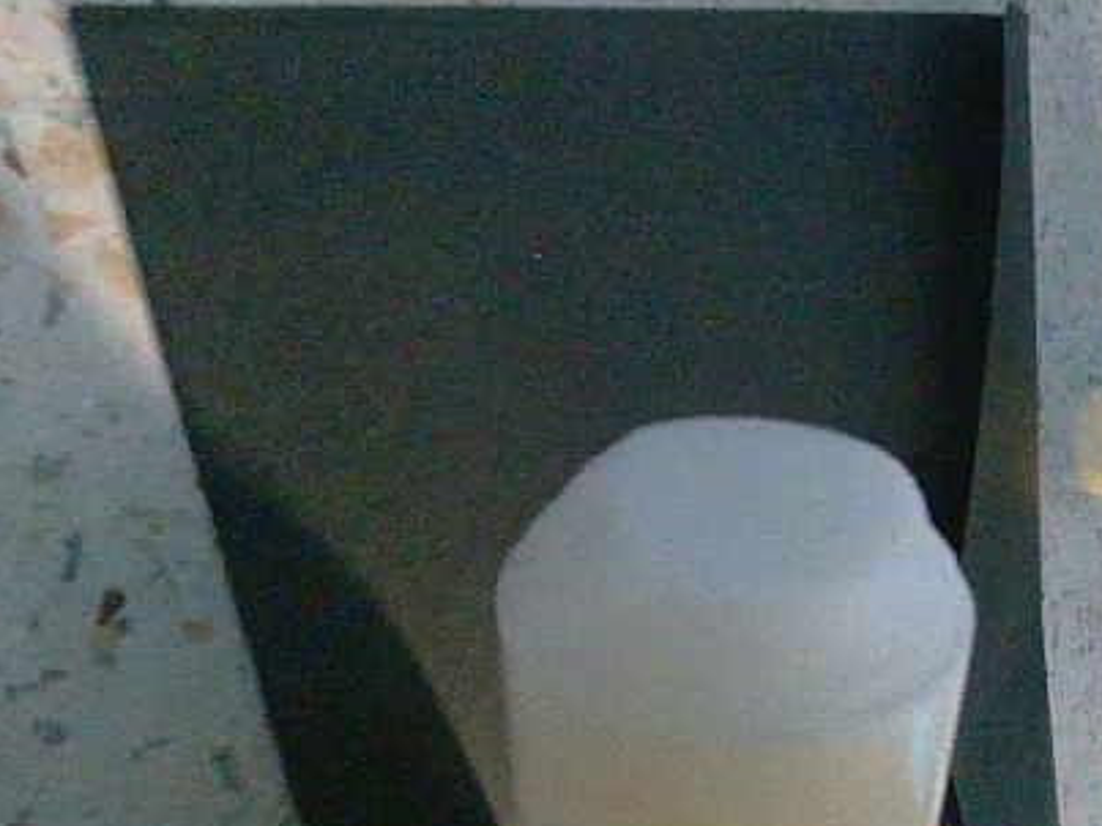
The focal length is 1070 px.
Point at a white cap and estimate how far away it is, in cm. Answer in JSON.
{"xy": [739, 605], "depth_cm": 4.5}
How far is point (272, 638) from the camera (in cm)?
7.6
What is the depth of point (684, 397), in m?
0.107
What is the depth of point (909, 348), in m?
0.138
